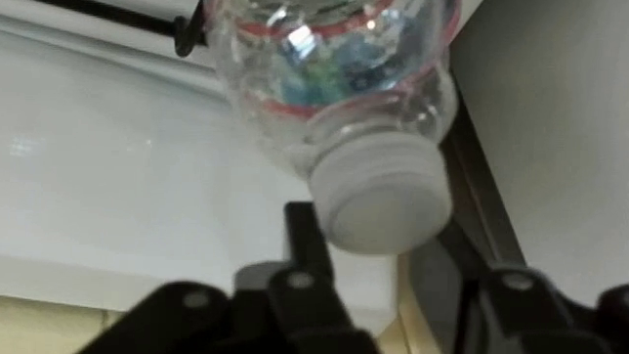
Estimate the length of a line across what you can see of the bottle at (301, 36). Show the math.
True span ≈ 5.9 cm
Endpoints: (208, 45), (457, 22)
Apparent span = √((457 - 208)² + (45 - 22)²) = 250 px
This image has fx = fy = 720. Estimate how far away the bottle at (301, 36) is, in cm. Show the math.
Depth = focal length × true span / apparent span = 720 × 5.9 / 250 = 17.0 cm
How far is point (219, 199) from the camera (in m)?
0.34
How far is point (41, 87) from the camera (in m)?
0.33
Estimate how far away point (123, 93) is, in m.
0.34
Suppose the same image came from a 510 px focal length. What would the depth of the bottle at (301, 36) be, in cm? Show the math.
Depth = focal length × true span / apparent span = 510 × 5.9 / 250 = 12.0 cm
